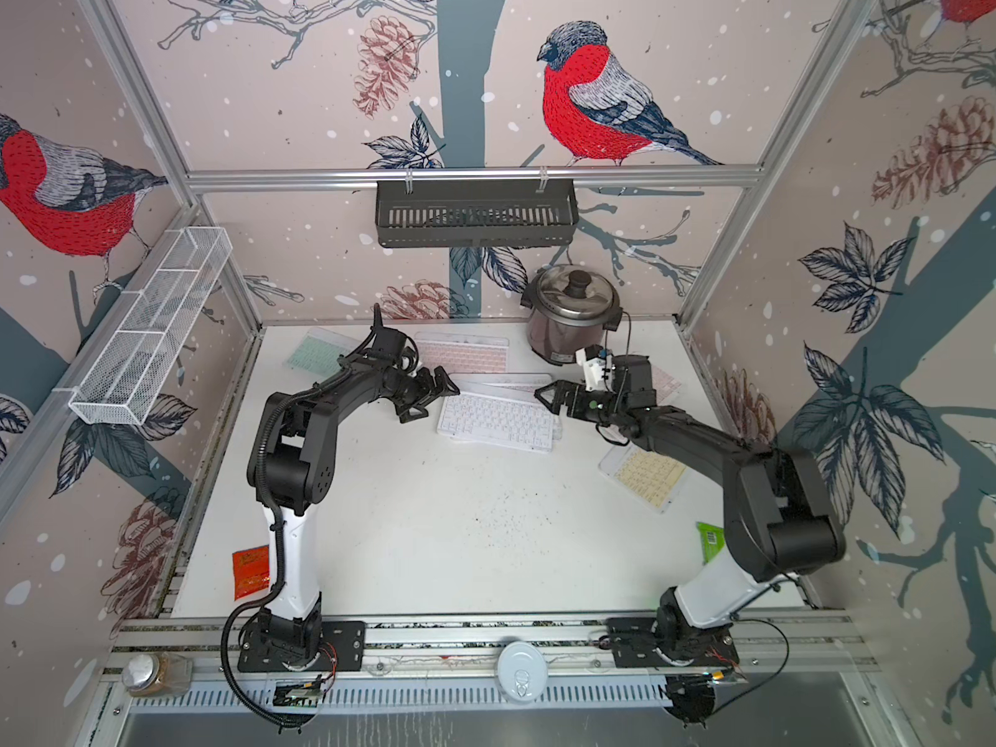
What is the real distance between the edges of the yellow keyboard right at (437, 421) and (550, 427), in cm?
24.9
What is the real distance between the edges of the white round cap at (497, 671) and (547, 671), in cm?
7.5
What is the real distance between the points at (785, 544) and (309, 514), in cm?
53.5
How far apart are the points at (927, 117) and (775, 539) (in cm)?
60.6
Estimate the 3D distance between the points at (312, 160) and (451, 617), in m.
0.917
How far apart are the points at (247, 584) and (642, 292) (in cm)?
112.9
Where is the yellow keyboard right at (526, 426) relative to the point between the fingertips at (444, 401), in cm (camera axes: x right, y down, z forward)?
18.2, 5.5, 1.0
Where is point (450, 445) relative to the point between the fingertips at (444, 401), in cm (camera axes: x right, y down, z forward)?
1.2, 9.8, 1.2
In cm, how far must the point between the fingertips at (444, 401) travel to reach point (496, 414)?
12.0
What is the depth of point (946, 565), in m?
0.605
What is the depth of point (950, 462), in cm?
59.1
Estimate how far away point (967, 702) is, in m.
0.600
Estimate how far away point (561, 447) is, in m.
1.002
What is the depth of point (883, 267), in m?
0.669
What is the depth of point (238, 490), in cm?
93.8
